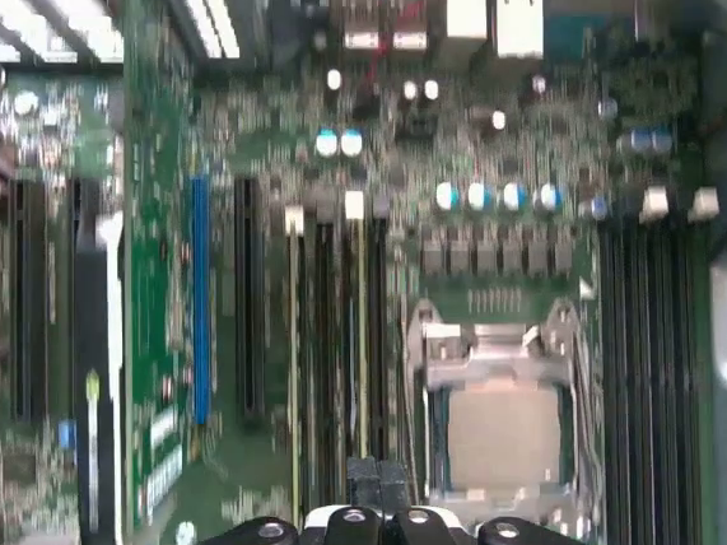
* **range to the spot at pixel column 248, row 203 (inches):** 7
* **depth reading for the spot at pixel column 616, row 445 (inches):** 8
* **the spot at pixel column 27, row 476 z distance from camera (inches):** 7
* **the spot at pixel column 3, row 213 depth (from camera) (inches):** 7
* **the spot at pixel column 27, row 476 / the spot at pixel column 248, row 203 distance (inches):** 5
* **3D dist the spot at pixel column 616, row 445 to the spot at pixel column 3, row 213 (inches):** 10
